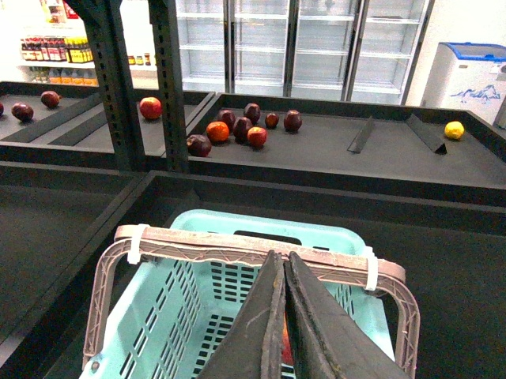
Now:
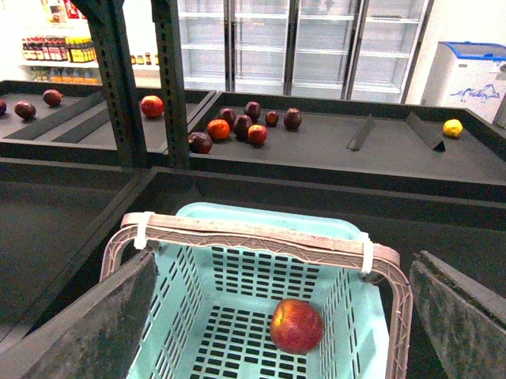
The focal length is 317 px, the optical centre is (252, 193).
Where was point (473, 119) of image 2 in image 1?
[474, 121]
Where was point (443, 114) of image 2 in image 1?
[445, 115]
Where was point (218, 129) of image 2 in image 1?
[217, 131]
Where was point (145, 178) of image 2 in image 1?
[143, 181]
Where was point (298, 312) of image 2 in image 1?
hidden
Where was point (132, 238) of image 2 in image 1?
[125, 253]
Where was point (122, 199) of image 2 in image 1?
[119, 203]
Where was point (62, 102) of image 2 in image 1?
[60, 103]
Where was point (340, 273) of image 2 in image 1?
[342, 284]
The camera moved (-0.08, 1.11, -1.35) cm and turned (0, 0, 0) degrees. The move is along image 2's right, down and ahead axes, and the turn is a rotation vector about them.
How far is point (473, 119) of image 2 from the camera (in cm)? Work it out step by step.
Same point in image 1: (474, 121)
Lens distortion: small
With the camera's turn undone = (474, 121) rotated by (0, 0, 0) degrees = (474, 121)
Disparity in y = 121 - 119 = 2 px, too small to triangulate
Depth by eye ≈ 142.3 cm
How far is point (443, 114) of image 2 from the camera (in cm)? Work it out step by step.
Same point in image 1: (445, 115)
Lens distortion: small
With the camera's turn undone = (445, 115) rotated by (0, 0, 0) degrees = (445, 115)
Disparity in x = 445 - 443 = 2 px, too small to triangulate
Depth by eye ≈ 152.5 cm
